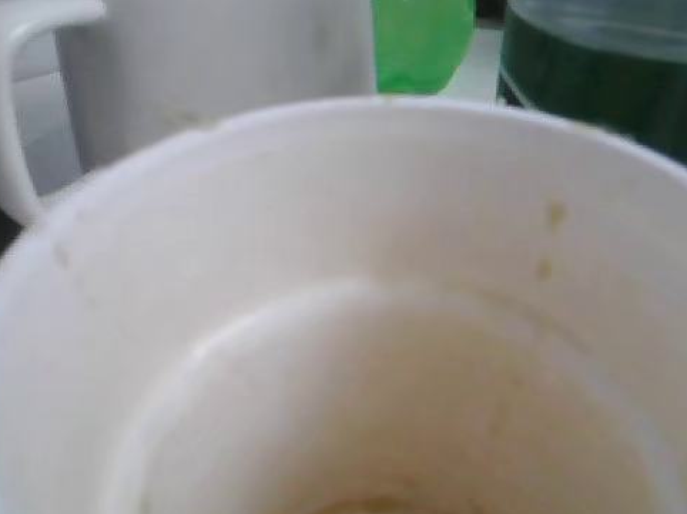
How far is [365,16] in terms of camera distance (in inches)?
7.40

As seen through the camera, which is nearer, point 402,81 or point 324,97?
point 324,97

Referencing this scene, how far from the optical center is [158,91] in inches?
6.60

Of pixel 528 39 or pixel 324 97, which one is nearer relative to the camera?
pixel 528 39

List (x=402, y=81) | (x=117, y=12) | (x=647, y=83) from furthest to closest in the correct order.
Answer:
(x=402, y=81), (x=117, y=12), (x=647, y=83)

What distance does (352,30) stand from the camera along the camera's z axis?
0.595 feet

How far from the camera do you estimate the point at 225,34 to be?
160 mm

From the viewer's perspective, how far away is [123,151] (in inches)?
7.09

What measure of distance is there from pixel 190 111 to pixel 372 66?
0.194 ft

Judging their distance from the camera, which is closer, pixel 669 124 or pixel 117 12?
pixel 669 124

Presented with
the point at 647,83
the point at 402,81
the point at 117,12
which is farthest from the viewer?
the point at 402,81

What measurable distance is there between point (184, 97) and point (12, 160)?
0.040 meters

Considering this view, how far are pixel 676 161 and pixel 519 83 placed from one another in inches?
1.31

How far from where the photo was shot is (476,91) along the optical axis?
283 millimetres

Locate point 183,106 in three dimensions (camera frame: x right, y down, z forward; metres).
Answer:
(-0.039, -0.036, 0.169)

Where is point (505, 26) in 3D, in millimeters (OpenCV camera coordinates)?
(34, -48, 143)

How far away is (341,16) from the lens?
175 mm

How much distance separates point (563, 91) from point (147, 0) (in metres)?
0.092

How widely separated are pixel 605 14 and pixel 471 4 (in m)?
0.167

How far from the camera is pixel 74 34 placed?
6.45 inches

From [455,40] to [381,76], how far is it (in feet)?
0.110

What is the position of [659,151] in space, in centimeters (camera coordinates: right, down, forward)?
(5.8, -1.9, 12.7)

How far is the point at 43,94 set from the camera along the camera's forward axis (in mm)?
299
